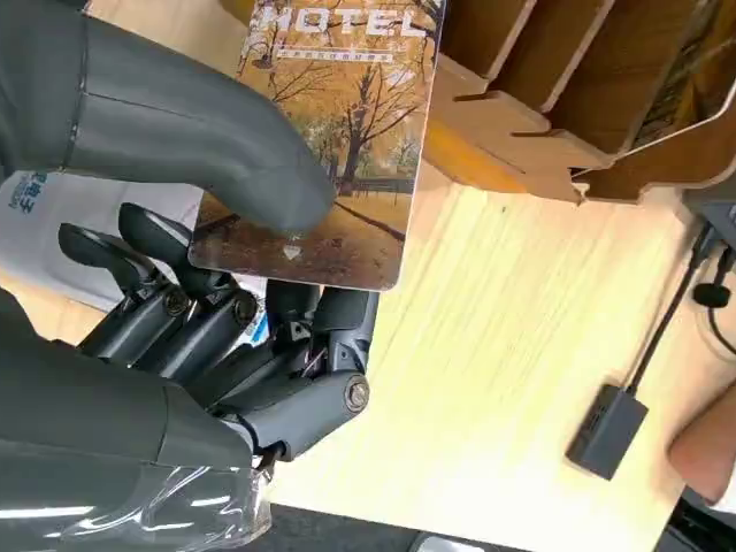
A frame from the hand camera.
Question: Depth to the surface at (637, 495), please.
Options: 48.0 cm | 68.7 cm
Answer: 48.0 cm

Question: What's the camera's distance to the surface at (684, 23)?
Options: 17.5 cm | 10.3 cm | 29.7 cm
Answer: 17.5 cm

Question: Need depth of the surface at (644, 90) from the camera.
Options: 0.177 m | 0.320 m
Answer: 0.177 m

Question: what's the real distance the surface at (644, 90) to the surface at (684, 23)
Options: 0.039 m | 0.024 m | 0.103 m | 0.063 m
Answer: 0.024 m

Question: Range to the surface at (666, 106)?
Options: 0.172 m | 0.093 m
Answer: 0.172 m

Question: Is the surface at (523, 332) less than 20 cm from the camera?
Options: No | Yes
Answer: No

